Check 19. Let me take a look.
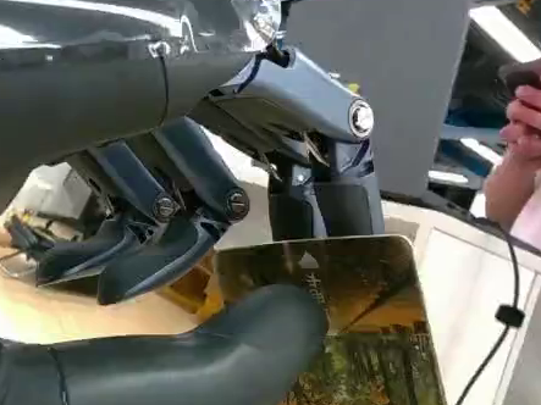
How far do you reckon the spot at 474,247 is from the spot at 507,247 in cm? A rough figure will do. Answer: approximately 4 cm
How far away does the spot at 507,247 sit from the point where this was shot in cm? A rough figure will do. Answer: approximately 50 cm
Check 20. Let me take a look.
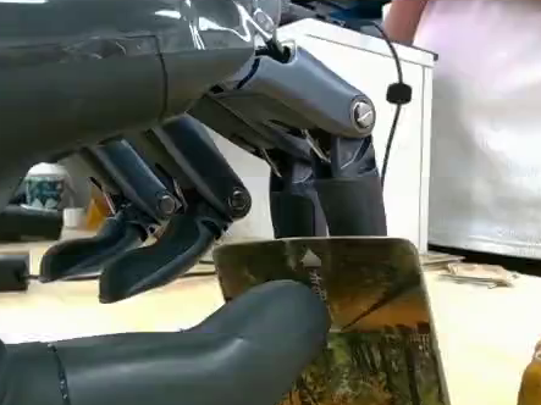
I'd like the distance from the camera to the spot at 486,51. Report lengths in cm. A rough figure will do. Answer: approximately 62 cm
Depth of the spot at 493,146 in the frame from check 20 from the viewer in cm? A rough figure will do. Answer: approximately 61 cm
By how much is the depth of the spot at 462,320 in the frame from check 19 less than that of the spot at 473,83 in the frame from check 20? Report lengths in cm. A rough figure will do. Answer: 14 cm
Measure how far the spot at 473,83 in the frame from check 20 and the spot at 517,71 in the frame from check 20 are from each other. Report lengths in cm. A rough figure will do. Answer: approximately 5 cm
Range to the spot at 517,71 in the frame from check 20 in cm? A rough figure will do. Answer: approximately 59 cm
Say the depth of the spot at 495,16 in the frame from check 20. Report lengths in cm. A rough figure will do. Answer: approximately 61 cm
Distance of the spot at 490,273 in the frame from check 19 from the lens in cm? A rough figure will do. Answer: approximately 50 cm
